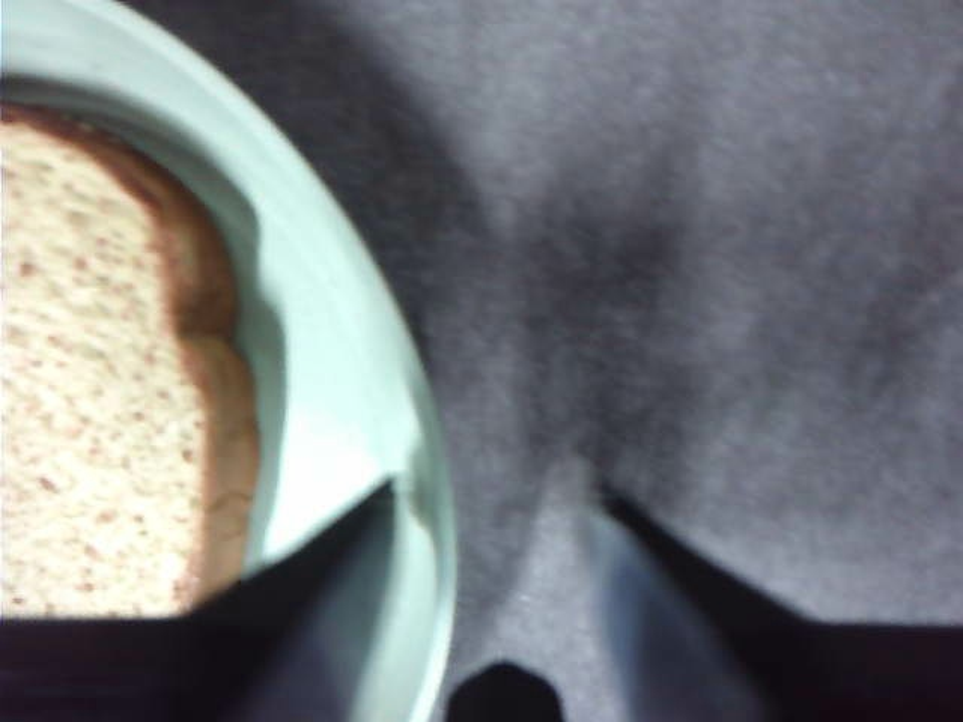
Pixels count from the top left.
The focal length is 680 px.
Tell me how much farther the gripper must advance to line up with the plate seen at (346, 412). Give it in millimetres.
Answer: 13 mm ahead.
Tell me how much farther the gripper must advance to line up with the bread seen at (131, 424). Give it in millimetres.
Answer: 6 mm ahead.
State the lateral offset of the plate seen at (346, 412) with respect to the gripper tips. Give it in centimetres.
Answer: 3.1 cm to the left, roughly.
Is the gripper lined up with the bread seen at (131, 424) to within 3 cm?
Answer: No.
